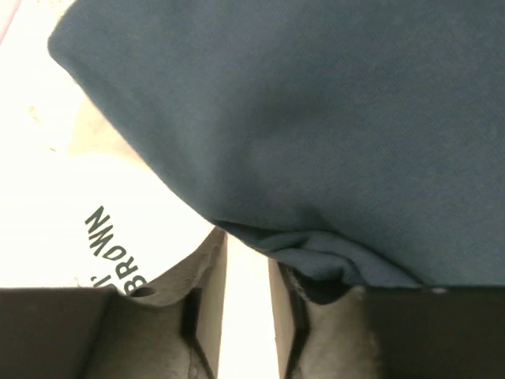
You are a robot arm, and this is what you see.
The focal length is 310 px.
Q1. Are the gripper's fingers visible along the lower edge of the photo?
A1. Yes, they are.

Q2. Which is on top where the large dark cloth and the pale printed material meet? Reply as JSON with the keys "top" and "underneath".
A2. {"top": "large dark cloth", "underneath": "pale printed material"}

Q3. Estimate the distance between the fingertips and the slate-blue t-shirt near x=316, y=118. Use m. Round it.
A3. 0.08 m

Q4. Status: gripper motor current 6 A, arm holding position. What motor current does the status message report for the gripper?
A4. The gripper motor current is reported as 6 A.

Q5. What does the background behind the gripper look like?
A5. A pale, whitish surface

